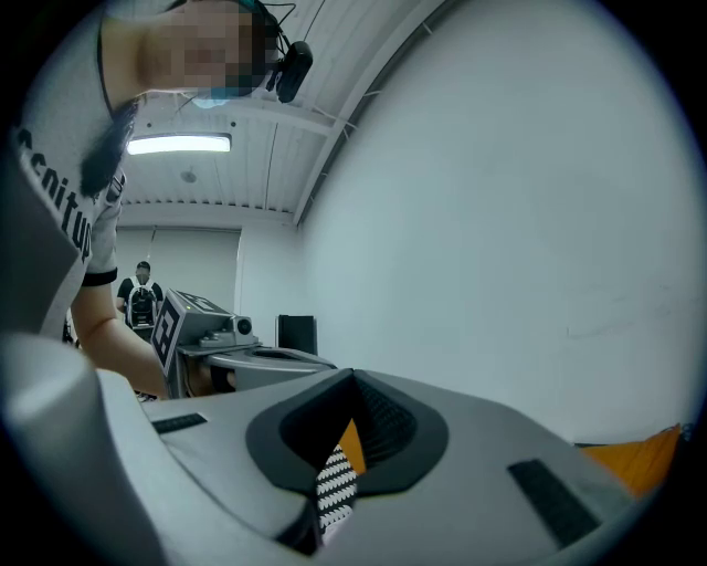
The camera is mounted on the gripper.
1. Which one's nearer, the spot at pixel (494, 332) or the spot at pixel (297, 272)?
spot at pixel (494, 332)
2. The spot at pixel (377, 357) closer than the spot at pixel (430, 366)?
No.
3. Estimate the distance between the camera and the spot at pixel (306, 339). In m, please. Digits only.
1.79
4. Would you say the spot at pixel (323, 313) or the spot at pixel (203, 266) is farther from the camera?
spot at pixel (203, 266)
